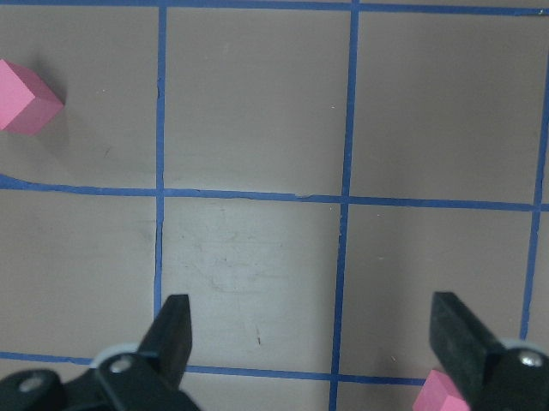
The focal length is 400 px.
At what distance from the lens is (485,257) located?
0.509 metres

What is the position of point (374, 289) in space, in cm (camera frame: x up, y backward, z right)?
(-11.1, -51.9, 12.0)

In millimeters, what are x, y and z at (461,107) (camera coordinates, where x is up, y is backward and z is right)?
(120, -495, 223)

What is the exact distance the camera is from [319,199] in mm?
512

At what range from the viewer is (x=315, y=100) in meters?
0.502

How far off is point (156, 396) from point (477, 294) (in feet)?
1.701

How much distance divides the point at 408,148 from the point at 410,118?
0.037m

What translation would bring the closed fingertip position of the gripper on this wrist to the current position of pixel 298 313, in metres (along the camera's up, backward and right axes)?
(-0.106, -0.367, 0.012)

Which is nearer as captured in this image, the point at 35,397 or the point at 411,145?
the point at 35,397

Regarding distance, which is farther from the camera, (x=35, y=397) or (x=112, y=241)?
(x=112, y=241)

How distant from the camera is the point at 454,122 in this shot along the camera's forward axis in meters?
0.497

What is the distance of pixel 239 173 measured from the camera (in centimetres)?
51.4

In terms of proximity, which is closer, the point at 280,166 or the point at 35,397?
the point at 35,397

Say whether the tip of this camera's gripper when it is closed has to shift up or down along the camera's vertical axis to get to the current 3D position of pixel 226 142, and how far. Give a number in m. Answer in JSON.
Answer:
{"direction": "up", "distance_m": 0.117}

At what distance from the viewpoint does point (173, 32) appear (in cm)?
50.2

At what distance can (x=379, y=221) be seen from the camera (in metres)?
0.511

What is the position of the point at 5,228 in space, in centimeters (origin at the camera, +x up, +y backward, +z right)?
(-3.2, -53.2, -36.8)

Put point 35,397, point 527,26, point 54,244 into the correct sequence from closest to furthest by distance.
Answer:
1. point 35,397
2. point 527,26
3. point 54,244

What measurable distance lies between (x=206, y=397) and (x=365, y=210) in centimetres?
33.1

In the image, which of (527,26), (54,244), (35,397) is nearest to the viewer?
(35,397)

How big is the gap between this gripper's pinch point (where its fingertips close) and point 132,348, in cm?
7.3

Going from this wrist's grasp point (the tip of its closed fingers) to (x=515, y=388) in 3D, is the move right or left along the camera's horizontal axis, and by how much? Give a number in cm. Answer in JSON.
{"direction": "right", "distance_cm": 3.9}

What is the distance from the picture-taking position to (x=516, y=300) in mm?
512

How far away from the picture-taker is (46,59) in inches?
20.13

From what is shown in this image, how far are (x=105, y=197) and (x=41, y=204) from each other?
88 millimetres

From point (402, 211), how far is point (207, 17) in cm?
34.6

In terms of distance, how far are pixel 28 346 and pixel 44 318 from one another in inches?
1.82
